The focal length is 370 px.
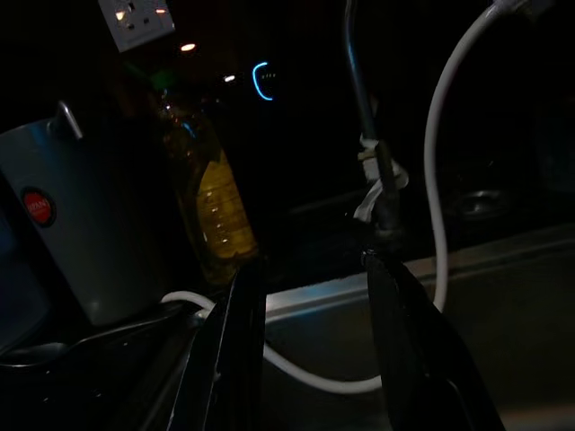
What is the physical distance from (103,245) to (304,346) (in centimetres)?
25.1

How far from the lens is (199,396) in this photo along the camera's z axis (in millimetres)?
60

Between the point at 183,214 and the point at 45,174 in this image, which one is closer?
the point at 45,174

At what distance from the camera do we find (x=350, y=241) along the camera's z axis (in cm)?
45.6

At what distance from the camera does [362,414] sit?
40.4cm

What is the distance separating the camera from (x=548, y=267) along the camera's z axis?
35.7cm

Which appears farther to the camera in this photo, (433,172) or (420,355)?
(433,172)

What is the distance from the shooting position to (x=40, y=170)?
1.250 ft

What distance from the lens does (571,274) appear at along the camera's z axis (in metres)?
0.352

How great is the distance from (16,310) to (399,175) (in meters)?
0.520

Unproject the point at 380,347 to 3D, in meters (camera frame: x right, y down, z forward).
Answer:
(0.023, 0.035, 0.089)

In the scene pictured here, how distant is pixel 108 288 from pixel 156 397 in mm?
148

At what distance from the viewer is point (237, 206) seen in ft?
1.438

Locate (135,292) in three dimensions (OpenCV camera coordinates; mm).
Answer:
(-179, 103, 427)

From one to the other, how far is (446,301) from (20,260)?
1.760 ft

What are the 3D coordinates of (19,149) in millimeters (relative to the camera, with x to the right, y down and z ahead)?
(-278, -57, 378)

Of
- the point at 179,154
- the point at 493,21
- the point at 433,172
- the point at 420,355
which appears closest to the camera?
the point at 420,355

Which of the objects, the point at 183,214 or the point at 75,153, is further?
the point at 183,214

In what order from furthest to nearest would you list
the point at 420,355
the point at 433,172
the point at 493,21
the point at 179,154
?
1. the point at 179,154
2. the point at 433,172
3. the point at 493,21
4. the point at 420,355

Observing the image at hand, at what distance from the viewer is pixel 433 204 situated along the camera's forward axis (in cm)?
37.0

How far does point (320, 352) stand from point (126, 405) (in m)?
0.200

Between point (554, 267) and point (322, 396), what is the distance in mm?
273

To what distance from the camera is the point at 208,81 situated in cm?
46.4
